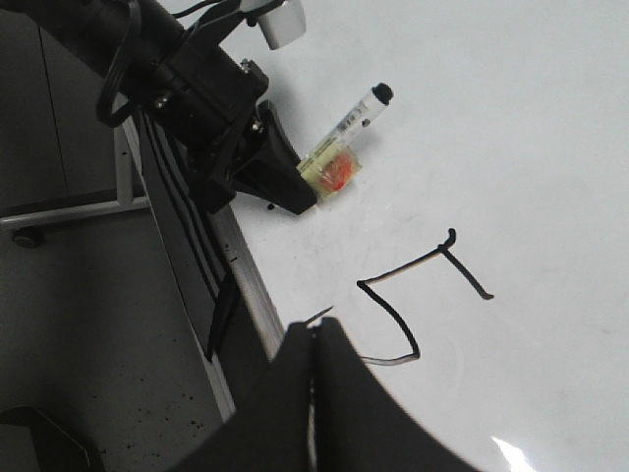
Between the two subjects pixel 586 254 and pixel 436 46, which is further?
pixel 436 46

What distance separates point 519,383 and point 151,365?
104.5 cm

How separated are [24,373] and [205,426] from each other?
46.2cm

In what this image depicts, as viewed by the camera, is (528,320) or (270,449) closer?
(270,449)

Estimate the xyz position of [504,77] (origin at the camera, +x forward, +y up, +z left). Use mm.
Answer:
(329, 101, -126)

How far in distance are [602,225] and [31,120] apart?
3.658 feet

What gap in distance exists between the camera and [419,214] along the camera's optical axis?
33.1cm

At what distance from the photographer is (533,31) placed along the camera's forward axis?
1.075ft

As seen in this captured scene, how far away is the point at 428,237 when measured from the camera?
1.064ft

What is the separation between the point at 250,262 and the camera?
38.1 centimetres

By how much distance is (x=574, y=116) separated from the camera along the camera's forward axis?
0.302m

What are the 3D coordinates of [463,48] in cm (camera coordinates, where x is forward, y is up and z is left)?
(34.9, 12.7, -10.4)

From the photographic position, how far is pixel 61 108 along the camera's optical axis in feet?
3.433

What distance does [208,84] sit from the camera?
0.287 metres

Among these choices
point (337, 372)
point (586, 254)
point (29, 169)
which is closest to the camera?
point (337, 372)

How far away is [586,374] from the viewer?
0.265 meters

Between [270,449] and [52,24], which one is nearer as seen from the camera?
[270,449]

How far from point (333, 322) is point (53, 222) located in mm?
1408

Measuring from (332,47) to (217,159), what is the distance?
6.96 inches

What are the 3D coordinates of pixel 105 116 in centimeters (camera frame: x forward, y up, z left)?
(28.2, 6.3, 12.4)

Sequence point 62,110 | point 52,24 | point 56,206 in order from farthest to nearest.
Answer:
point 56,206
point 62,110
point 52,24

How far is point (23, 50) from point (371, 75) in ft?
2.567

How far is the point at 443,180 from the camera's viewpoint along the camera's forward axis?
33.0 centimetres
